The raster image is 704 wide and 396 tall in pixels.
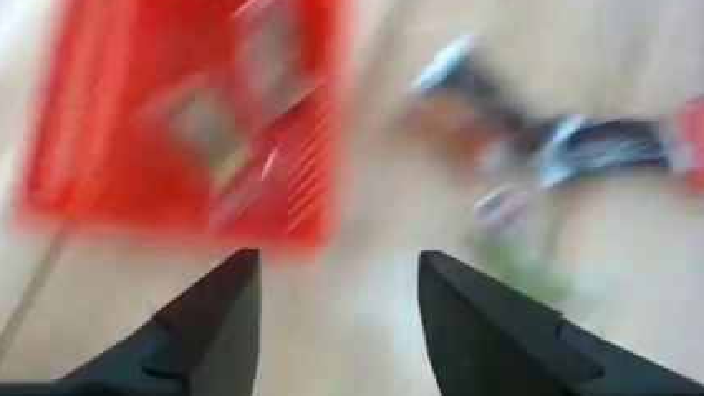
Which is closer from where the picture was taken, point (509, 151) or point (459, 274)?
point (459, 274)

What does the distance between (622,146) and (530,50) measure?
0.066 metres

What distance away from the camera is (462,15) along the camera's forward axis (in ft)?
0.936

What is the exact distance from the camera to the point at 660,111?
290 millimetres

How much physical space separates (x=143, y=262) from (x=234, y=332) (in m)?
0.176

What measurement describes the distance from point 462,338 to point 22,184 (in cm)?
21.9

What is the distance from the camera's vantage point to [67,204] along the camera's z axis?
0.229m

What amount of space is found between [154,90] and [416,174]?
0.132 m

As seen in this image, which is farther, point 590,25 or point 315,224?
point 590,25

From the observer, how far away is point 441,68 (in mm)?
273

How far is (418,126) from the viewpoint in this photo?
26.7cm

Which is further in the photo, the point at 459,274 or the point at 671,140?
the point at 671,140

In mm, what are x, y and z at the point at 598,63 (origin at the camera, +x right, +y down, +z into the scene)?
(127, -70, 291)

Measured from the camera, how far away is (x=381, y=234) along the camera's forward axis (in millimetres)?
253

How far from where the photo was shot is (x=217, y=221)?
0.239 meters

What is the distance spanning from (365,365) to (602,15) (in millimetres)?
221

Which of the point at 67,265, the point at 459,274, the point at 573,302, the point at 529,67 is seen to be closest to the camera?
the point at 459,274

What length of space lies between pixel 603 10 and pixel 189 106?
22.5 cm

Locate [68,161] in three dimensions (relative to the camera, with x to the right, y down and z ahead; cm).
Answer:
(-13.0, -1.7, 23.3)

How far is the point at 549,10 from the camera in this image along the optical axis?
294 mm

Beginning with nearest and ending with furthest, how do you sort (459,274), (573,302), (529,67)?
(459,274) → (573,302) → (529,67)

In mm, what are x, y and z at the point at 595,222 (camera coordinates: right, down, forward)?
(115, 12, 271)

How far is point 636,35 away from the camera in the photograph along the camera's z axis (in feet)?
0.978
